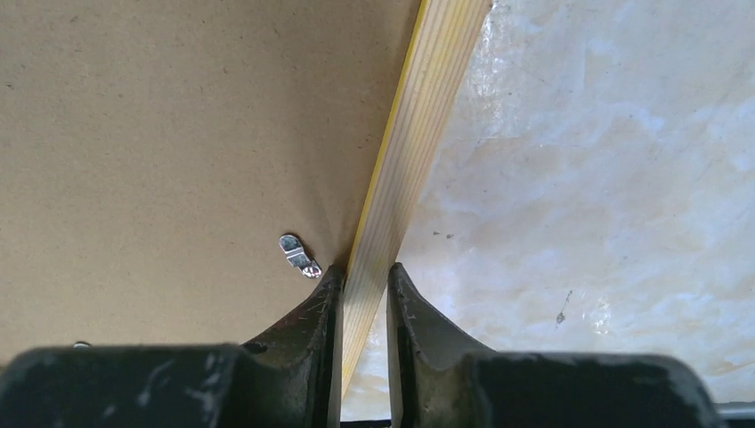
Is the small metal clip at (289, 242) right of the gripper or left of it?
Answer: To grasp the small metal clip at (289, 242), the jaws have to slide left.
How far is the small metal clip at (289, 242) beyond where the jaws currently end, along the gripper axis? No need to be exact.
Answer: Moving straight along its axis, the tool tip reaches the level of the small metal clip at (289, 242) after 1 cm.
